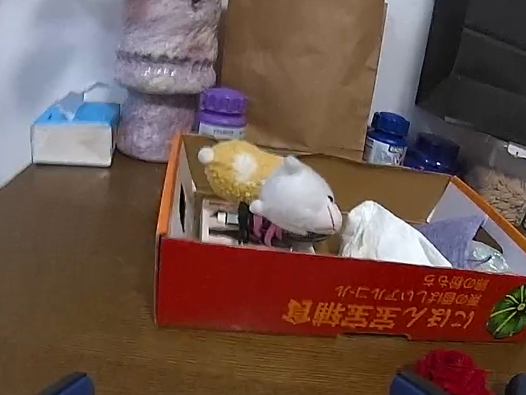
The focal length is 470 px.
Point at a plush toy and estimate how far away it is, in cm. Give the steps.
Pixel: (237, 167)
Edge pixels: (222, 198), (247, 142)
Span in the image = √((247 - 222)² + (198 - 142)²) = 61 px
True span ≈ 5.3 cm
Distance = focal length × true span / span in the image = 470 × 5.3 / 61 = 40.8 cm
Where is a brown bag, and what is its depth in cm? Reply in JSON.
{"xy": [302, 41], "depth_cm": 53.9}
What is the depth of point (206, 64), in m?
0.540
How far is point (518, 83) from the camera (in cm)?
50.2
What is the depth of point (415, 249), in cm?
37.5
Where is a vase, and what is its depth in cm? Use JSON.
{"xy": [168, 52], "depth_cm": 50.1}
